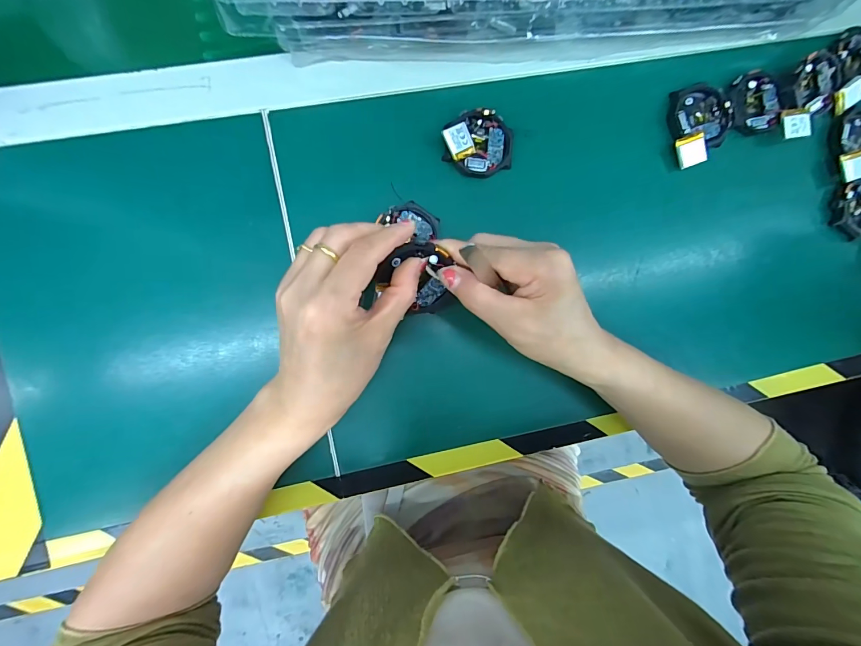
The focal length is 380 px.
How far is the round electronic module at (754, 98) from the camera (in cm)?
30.9
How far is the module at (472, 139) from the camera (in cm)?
28.9
